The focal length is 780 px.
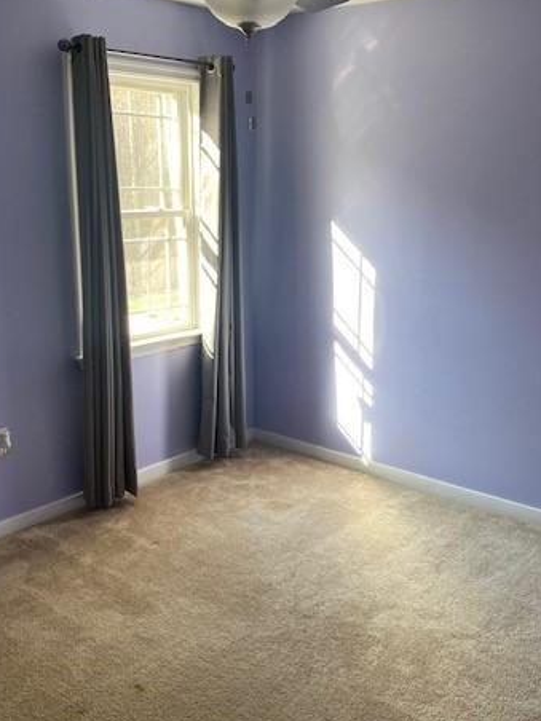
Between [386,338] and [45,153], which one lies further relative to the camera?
[386,338]

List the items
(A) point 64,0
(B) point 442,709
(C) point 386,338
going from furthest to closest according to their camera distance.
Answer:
1. (C) point 386,338
2. (A) point 64,0
3. (B) point 442,709

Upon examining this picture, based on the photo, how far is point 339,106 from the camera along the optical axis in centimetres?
401

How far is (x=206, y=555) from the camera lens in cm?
336

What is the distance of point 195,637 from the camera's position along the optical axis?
2.80m

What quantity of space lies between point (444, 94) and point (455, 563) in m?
2.14

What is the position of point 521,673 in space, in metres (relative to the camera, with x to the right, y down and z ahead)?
(0.84, 1.05, 2.59)

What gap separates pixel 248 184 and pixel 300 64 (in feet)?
2.36

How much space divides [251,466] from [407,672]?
1892mm

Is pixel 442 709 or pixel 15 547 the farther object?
pixel 15 547

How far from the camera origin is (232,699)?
2477 mm

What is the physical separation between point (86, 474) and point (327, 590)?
1347 mm

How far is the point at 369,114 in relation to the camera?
3.90 m

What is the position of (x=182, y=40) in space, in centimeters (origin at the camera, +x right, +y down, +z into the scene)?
(-45, -163, 394)

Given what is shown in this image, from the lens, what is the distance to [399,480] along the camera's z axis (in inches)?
163

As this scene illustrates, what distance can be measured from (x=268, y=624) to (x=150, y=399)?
1.62 m

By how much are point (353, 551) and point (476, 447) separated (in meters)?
0.87

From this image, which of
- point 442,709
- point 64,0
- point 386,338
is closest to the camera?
point 442,709

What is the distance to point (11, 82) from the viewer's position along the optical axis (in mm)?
3278

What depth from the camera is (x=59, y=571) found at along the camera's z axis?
3.24 metres

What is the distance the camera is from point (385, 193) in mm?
3918

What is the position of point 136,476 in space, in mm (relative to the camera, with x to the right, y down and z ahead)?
(-669, 577, 3902)

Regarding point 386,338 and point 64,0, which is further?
point 386,338
